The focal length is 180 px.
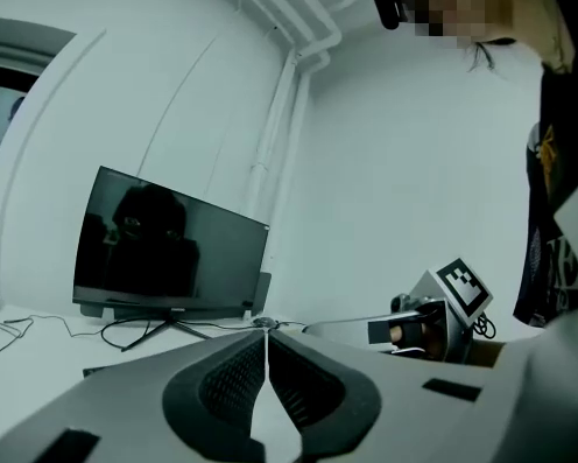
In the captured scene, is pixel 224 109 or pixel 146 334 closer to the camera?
pixel 146 334

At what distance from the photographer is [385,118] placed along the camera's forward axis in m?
0.953

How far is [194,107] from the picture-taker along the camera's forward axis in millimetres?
666

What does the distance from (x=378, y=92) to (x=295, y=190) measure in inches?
36.44

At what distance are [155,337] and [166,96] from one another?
0.965 metres

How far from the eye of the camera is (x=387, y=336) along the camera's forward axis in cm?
11.5

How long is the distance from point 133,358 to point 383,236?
3.488ft

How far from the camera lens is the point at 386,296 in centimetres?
75.7

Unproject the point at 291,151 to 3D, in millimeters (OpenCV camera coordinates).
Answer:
(28, -530, 1115)

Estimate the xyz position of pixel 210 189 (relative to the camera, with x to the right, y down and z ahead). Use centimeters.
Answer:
(-36.7, -20.4, 76.9)

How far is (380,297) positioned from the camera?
769 millimetres

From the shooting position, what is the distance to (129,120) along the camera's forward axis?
45.8cm

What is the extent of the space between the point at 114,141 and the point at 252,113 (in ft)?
2.490

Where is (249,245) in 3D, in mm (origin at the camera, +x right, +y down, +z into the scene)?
(-151, 54, 667)

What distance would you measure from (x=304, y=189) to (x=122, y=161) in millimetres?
979

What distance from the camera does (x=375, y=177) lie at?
0.914m

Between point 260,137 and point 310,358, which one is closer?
point 310,358

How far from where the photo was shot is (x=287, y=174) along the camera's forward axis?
1.082 m

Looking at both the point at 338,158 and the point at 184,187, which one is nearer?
the point at 184,187

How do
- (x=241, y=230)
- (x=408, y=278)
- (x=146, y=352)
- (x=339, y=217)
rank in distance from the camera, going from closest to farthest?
(x=146, y=352) → (x=241, y=230) → (x=408, y=278) → (x=339, y=217)

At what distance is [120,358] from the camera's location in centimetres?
25.3

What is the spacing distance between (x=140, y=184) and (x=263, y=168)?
63.2 cm

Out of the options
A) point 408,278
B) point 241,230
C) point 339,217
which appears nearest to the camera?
point 241,230
